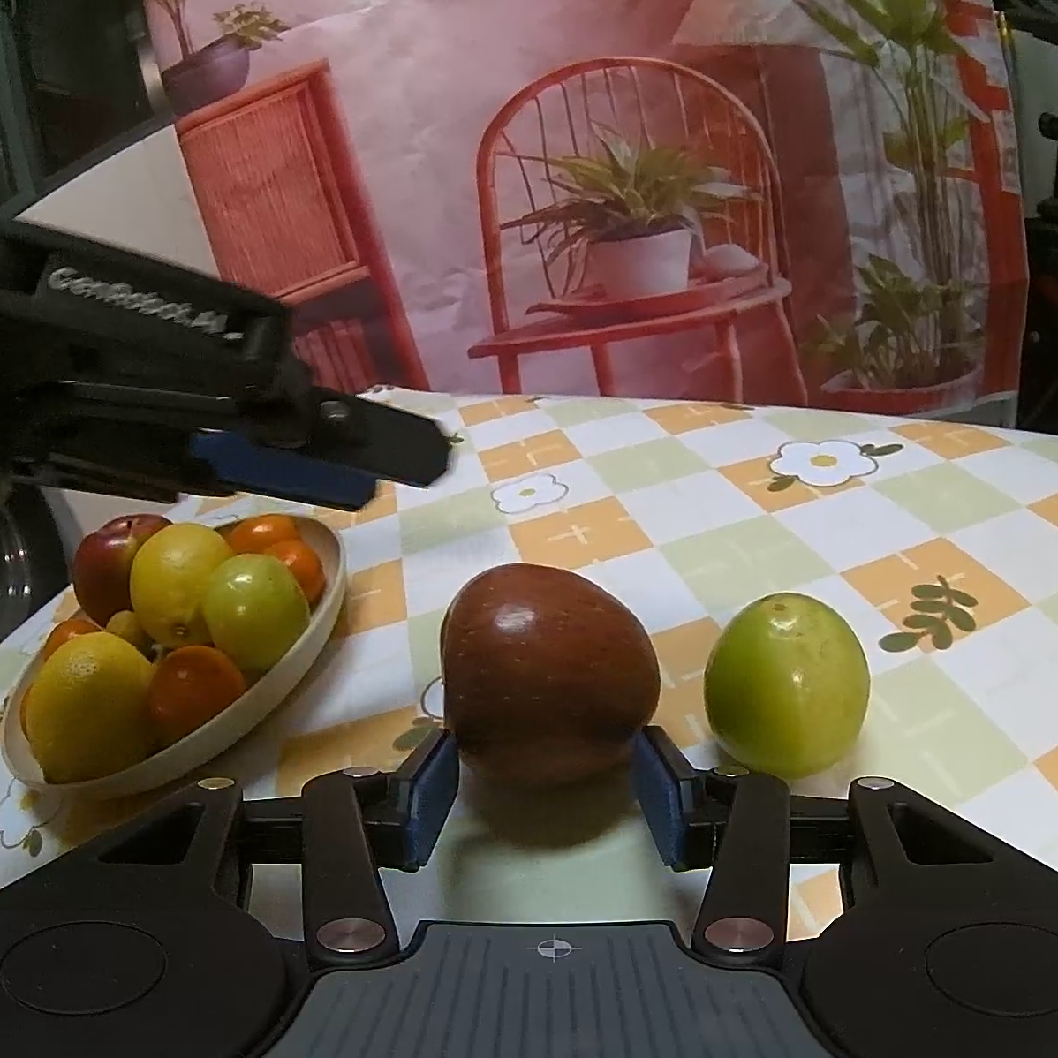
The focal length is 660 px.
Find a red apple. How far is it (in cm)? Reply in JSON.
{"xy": [548, 673], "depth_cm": 13.4}
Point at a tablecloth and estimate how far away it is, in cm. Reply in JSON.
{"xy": [1019, 607], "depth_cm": 19.3}
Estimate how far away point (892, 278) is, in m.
0.821
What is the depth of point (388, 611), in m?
0.282
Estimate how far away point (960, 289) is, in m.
0.833
